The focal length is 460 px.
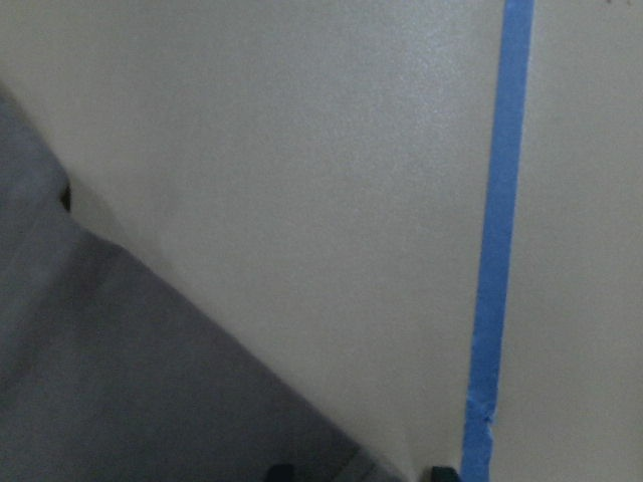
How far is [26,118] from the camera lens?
159 mm

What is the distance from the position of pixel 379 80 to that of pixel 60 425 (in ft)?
0.515

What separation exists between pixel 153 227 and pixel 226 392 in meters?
0.060

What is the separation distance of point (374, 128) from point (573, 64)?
0.075 meters

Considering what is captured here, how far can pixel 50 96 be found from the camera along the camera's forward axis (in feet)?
0.523

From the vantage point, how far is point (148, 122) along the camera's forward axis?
160mm

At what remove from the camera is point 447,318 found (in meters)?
0.157

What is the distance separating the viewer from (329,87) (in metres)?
0.162

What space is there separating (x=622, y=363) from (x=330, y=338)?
100mm

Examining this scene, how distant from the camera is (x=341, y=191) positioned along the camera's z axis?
6.28 inches

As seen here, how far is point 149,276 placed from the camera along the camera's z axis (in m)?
0.155

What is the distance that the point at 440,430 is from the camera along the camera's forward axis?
0.154m

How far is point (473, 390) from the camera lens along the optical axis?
0.156 metres

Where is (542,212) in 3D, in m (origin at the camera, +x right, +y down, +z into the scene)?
(0.076, -0.009, 0.160)

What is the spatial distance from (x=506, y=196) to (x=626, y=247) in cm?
4.5

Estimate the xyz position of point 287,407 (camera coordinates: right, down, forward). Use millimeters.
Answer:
(-11, 55, 152)

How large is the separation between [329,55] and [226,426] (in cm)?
13.0

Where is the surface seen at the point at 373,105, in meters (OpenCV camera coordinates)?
(0.018, -0.047, 0.162)
